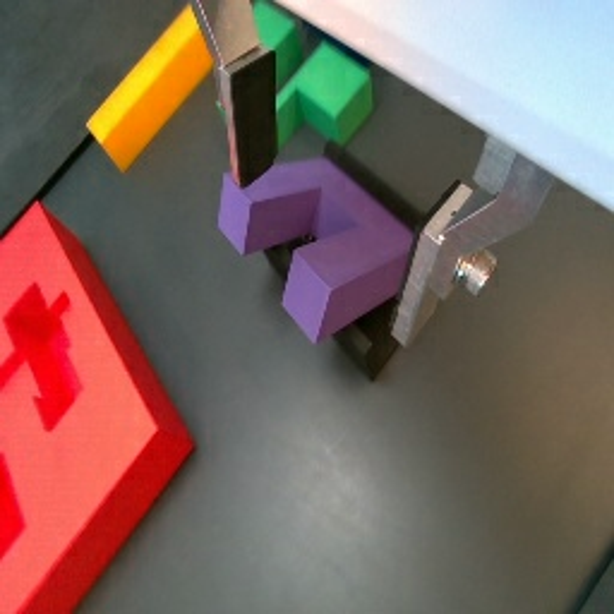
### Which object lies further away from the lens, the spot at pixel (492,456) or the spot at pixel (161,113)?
the spot at pixel (161,113)

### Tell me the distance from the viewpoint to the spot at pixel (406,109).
approximately 33.9 centimeters

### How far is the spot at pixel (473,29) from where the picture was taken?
approximately 6.4 centimeters

